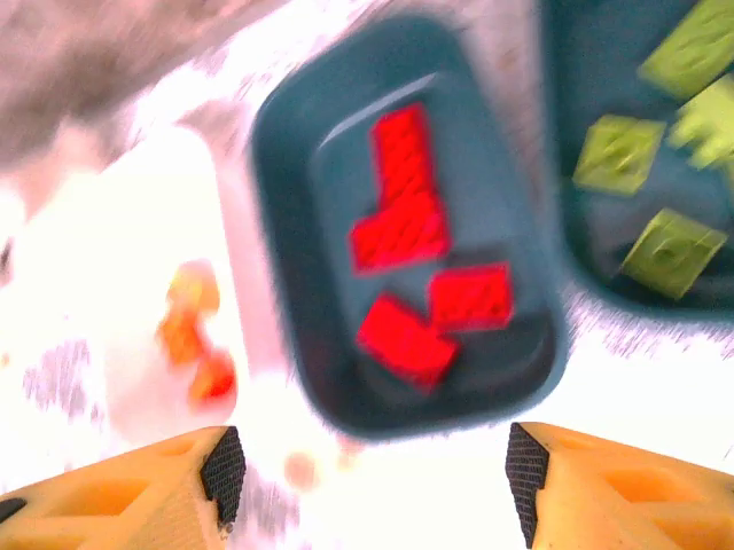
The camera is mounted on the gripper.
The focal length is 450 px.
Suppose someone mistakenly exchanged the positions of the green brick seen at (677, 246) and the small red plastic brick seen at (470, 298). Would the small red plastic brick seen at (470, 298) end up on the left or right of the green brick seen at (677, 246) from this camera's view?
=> right
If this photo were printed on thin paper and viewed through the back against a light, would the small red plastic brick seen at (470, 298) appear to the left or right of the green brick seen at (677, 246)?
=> right
